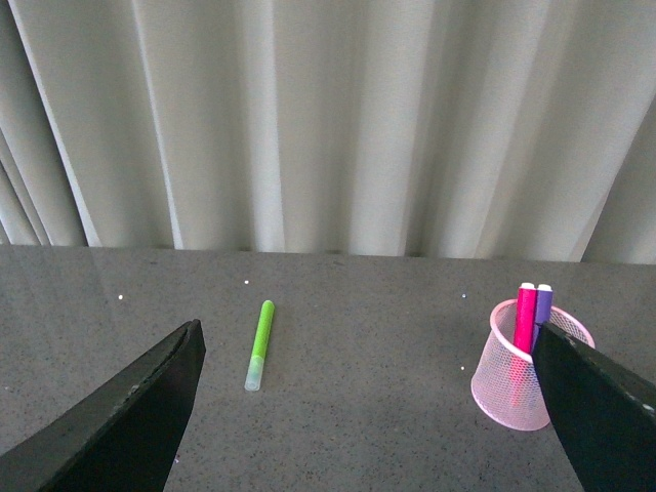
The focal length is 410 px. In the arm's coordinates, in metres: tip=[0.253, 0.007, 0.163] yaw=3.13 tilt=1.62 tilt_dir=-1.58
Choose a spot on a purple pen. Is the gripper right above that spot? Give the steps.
Purple pen: at (545, 294)
Spot straight below the gripper: below the picture
Offset right in the picture ≈ 0.180 m
Offset up in the picture ≈ 0.206 m
Picture right, in the arm's axes = (cos(yaw), sin(yaw)) = (cos(3.13), sin(3.13)) = (-1.000, 0.012)
Picture up, in the arm's axes = (-sin(yaw), cos(yaw)) = (-0.012, -1.000)
Move = offset right * picture right + offset up * picture up = 0.180 * (-1.000, 0.012) + 0.206 * (-0.012, -1.000) = (-0.182, -0.204) m
Target = tip + move = (0.253, 0.007) + (-0.182, -0.204) = (0.071, -0.197) m
Distance to move = sqrt((-0.182)^2 + (-0.204)^2) = 0.273 m
Lined up (within 0.02 m)? 0.273 >= 0.02, so no
